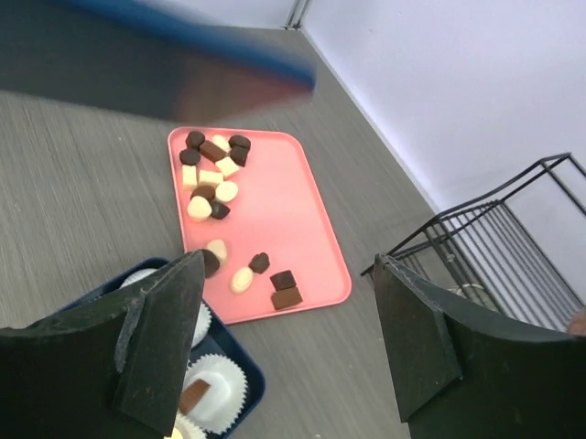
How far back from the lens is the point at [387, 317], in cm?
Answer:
12.4 cm.
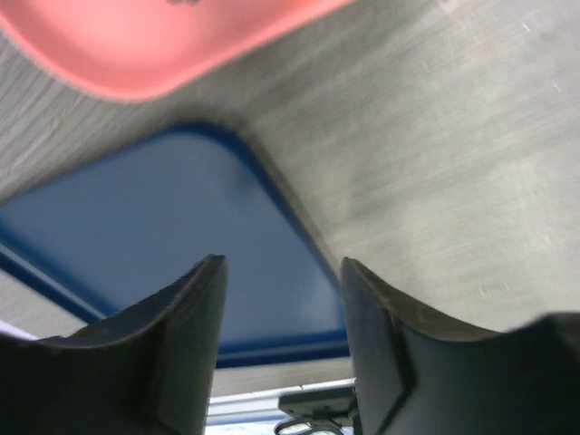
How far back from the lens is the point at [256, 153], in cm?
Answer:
14.3 cm.
